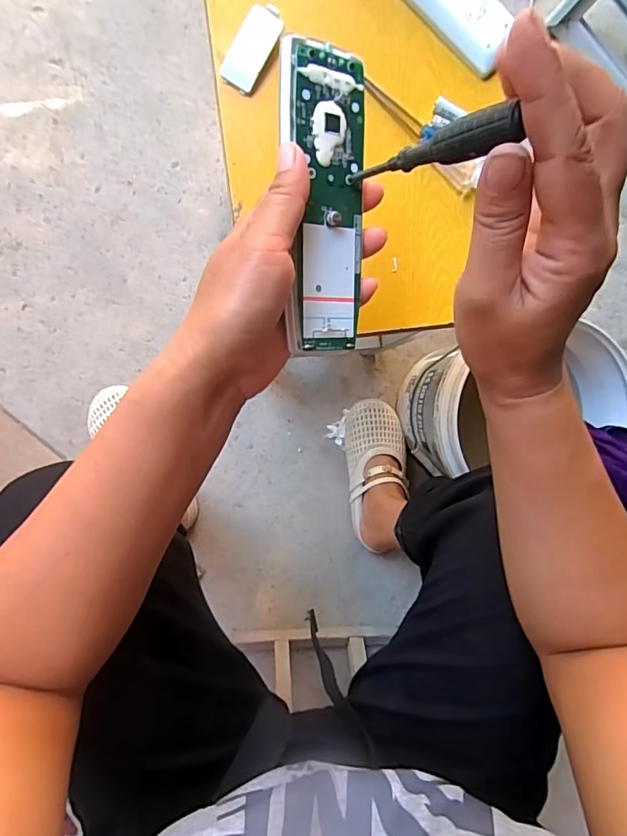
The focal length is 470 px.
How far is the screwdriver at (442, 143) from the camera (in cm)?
21.4
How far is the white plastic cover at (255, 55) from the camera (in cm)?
35.6
